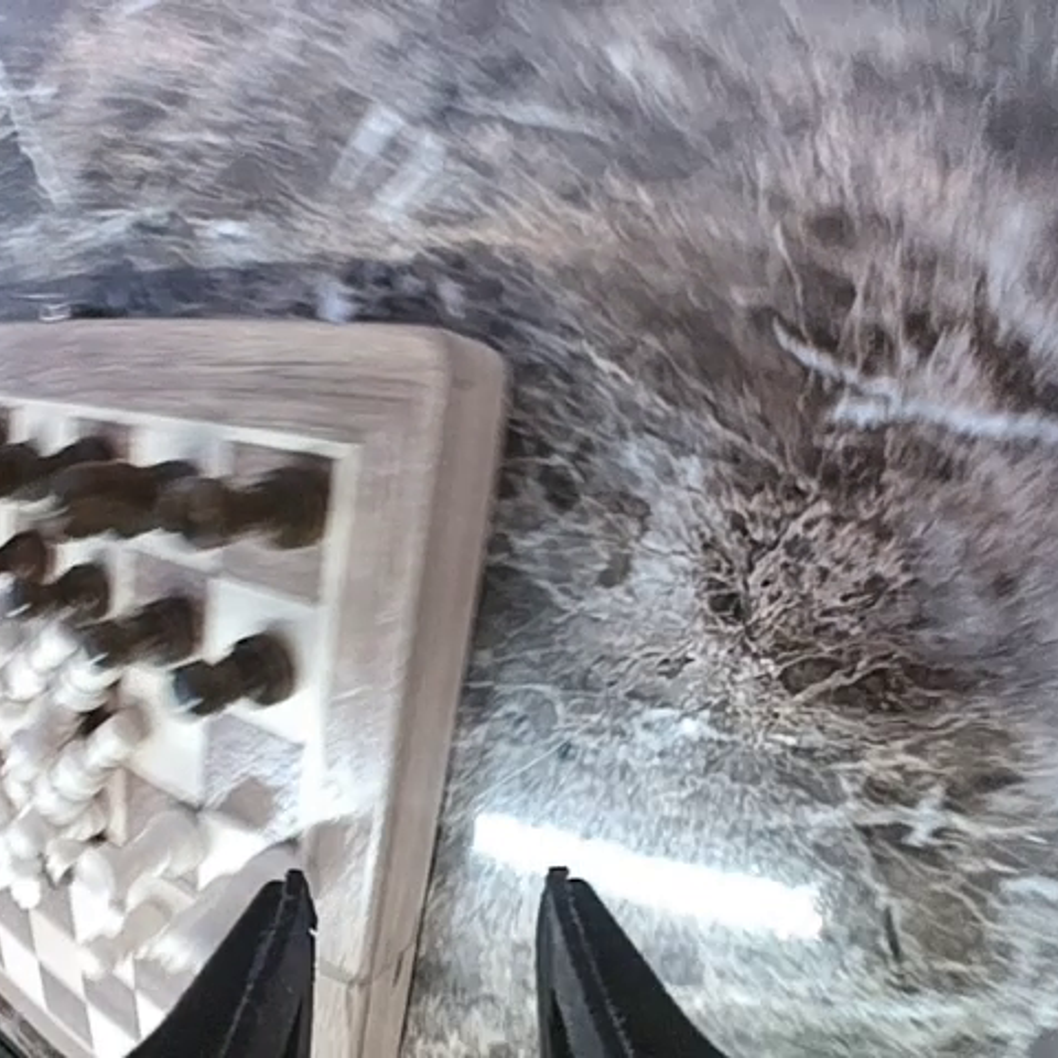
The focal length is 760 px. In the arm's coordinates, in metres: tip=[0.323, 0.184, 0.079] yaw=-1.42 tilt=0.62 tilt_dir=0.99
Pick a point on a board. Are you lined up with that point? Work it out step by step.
Board: at (322, 783)
Spot straight below the gripper: (577, 763)
Offset right in the picture ≈ -0.047 m
Offset up in the picture ≈ -0.004 m
Picture right, in the arm's axes = (cos(yaw), sin(yaw)) = (cos(-1.42), sin(-1.42)) = (0.150, -0.989)
Picture up, in the arm's axes = (-sin(yaw), cos(yaw)) = (0.989, 0.150)
Move = offset right × picture right + offset up × picture up = -0.047 × (0.150, -0.989) + (-0.004) × (0.989, 0.150) = (-0.011, 0.046) m
Target = tip + move = (0.323, 0.184) + (-0.011, 0.046) = (0.312, 0.230) m
Length of the move = √((-0.011)² + 0.046²) = 0.047 m
Lined up (within 0.02 m)? 0.047 ≥ 0.02, so no
